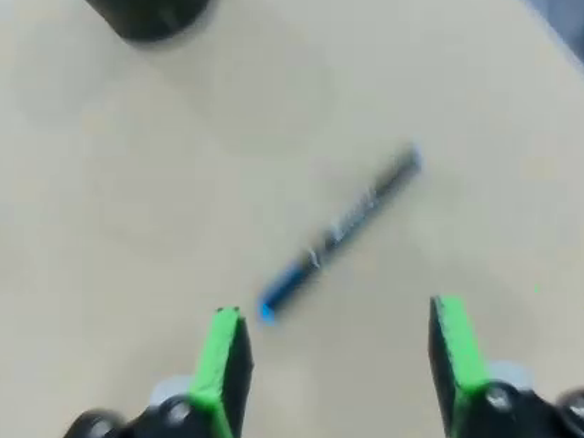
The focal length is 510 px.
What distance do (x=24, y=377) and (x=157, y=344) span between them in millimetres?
110

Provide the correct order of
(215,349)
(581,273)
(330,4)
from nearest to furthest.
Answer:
(215,349)
(581,273)
(330,4)

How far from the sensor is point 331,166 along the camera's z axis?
0.302m

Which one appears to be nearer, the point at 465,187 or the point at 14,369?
the point at 465,187

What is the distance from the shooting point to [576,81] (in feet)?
0.950

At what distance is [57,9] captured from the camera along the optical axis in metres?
0.327

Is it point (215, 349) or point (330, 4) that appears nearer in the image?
point (215, 349)

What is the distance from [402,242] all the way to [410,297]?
33mm

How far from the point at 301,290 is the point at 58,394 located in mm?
184

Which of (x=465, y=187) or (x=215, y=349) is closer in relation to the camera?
(x=215, y=349)

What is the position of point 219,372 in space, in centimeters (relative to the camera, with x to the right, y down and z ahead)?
(-1.7, 3.6, 11.6)

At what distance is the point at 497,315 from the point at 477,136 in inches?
4.33

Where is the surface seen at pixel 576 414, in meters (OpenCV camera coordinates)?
(0.056, 0.040, 0.087)

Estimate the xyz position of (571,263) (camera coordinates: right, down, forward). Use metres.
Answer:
(0.173, 0.028, 0.285)

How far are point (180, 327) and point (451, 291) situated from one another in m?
0.165

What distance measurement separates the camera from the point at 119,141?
0.315 metres

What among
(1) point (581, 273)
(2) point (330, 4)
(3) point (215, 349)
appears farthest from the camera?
(2) point (330, 4)

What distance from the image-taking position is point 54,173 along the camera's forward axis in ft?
1.044

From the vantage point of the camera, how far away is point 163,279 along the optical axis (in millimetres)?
308

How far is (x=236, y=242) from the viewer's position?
30.4 centimetres

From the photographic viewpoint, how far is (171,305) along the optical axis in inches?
12.06

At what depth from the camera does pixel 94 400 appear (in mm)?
309

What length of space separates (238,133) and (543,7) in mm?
1194
